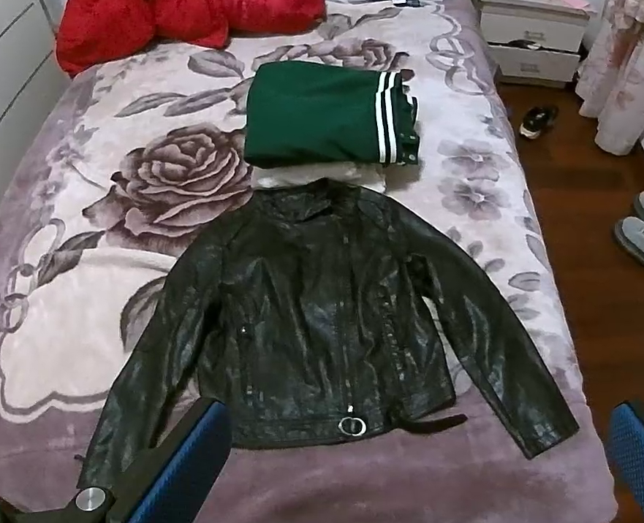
Estimate how far from the lens the nightstand at pixel [534, 25] is.

~1527 millimeters

Work out how far the point at [140, 243] is from the camera's viewpoint.

~942 millimeters

Tell me the distance from the viewpoint to the point at [210, 518].

~612 millimeters

